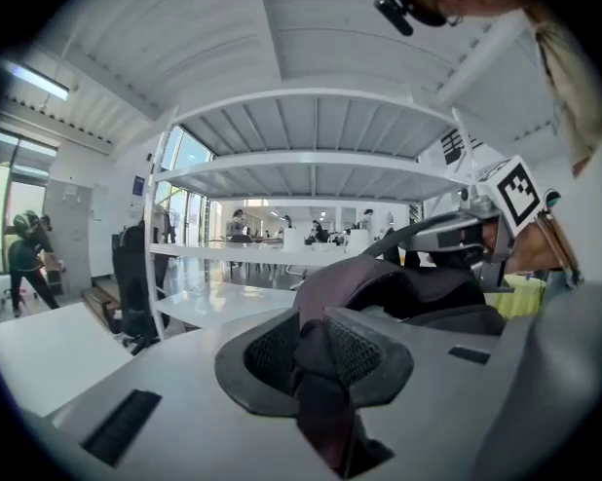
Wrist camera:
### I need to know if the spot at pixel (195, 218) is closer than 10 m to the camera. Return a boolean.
true

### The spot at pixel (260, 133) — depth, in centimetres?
Approximately 96.0 cm.

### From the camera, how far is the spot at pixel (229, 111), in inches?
Roughly 27.3 in from the viewpoint.

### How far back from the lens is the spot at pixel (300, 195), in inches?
45.1 in.

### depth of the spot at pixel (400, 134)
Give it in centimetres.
It's 79.7 cm away.

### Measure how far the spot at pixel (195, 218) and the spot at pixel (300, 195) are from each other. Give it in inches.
About 217.8 in, straight-line.

